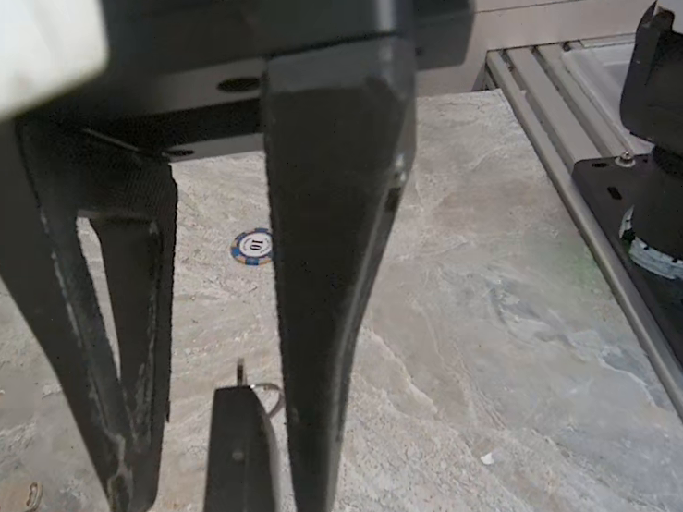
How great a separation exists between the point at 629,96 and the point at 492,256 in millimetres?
129

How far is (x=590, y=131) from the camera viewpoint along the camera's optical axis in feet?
1.929

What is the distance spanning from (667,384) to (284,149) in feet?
1.203

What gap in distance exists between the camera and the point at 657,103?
0.390 metres

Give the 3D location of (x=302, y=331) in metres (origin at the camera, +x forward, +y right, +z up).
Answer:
(0.102, -0.008, -0.012)

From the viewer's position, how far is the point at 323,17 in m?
0.083

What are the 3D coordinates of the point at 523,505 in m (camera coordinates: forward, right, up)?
(0.337, 0.085, -0.117)

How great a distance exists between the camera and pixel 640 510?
338mm

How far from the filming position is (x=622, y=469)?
0.354 metres

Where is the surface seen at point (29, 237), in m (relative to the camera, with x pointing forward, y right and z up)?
(0.099, -0.055, 0.003)

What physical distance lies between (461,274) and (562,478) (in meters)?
0.151

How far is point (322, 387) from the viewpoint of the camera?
0.350 ft

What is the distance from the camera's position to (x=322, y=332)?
102 millimetres

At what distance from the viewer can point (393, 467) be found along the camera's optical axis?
1.149 ft

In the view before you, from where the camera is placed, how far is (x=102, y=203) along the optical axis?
4.78 inches
